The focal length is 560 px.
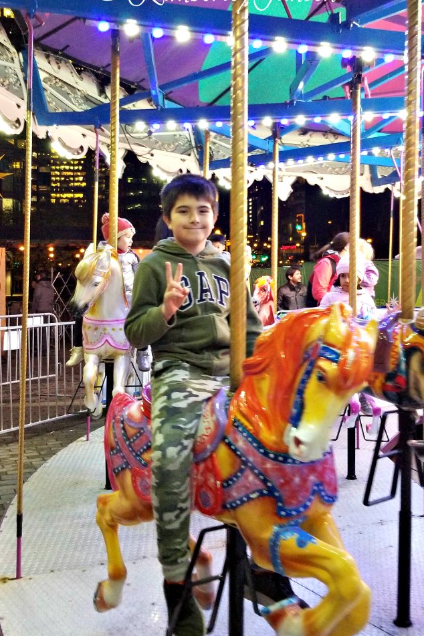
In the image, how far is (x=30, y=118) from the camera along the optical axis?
2319 mm

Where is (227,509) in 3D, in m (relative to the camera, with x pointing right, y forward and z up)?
(0.04, 1.38, -0.48)

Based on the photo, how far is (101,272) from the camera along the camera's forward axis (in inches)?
134

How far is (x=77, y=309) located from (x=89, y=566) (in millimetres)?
1559

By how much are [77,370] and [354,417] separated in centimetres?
591

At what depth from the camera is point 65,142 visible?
5.37m

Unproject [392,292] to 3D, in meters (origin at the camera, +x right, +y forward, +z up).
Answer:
(3.92, 12.05, 0.55)

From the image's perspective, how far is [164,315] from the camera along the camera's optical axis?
4.81 ft

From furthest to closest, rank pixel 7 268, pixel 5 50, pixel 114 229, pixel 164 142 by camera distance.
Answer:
pixel 7 268 > pixel 164 142 > pixel 5 50 > pixel 114 229

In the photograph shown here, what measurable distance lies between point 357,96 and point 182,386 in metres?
2.34

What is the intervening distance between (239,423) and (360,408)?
2.45m

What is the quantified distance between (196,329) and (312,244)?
17.0 meters

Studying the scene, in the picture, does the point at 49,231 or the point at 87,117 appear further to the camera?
the point at 49,231

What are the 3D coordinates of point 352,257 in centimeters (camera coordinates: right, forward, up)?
(71, 282, 31)

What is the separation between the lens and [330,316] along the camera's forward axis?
1193 mm

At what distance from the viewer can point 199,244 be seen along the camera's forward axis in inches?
66.9

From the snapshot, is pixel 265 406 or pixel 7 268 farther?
pixel 7 268

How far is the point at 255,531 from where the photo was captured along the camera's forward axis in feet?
4.32

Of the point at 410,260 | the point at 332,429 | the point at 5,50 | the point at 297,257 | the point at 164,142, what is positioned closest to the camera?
the point at 332,429

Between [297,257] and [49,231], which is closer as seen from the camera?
[49,231]

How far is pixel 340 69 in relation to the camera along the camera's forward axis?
5550 mm

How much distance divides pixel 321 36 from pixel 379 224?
47.9 feet

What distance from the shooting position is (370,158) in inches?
244
